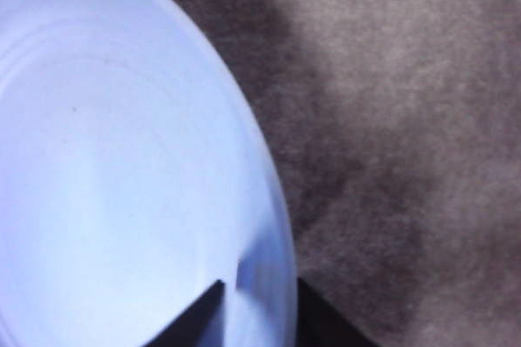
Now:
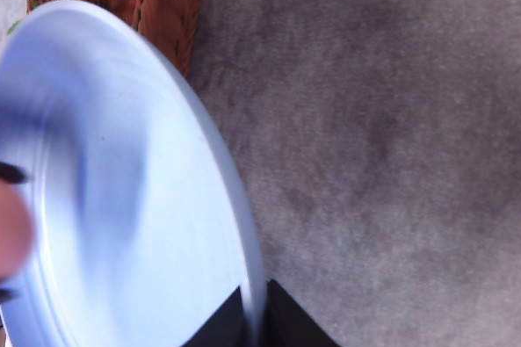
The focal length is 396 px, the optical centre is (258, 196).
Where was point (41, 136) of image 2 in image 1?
out of view
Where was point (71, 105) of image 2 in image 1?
out of view
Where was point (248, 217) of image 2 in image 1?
moved
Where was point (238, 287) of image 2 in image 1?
on the gripper
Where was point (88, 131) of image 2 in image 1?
out of view
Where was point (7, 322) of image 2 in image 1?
out of view
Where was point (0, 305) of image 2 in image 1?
out of view
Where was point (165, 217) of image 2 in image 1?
out of view
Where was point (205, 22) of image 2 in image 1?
out of view
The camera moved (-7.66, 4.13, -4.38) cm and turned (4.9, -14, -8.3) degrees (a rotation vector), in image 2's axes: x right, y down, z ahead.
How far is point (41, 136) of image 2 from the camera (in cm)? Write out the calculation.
Match in image 1: out of view, so can't triangulate
Estimated depth ≈ 20.9 cm
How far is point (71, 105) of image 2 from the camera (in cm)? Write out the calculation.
Match in image 1: out of view, so can't triangulate
Estimated depth ≈ 18.7 cm
